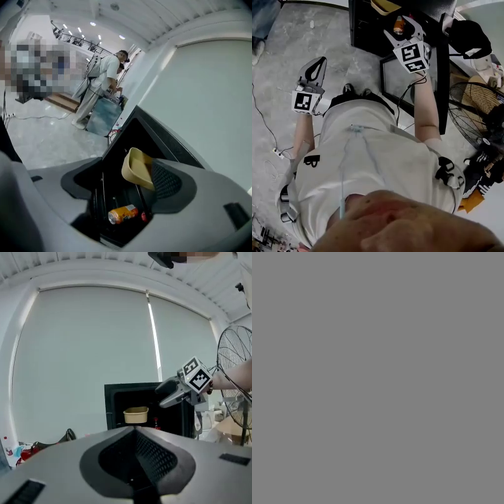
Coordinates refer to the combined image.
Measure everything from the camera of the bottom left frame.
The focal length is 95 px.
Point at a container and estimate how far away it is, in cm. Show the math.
Pixel: (136, 415)
Edges: (123, 415), (147, 415)
Size in the image = 147 - 123 = 24 px
Physical size: about 10.3 cm
Distance from the camera = focal length * physical size / size in the image = 95 * 10.3 / 24 = 40.8 cm
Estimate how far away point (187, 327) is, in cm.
136.0
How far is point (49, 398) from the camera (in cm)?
75.4
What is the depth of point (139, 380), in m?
1.030
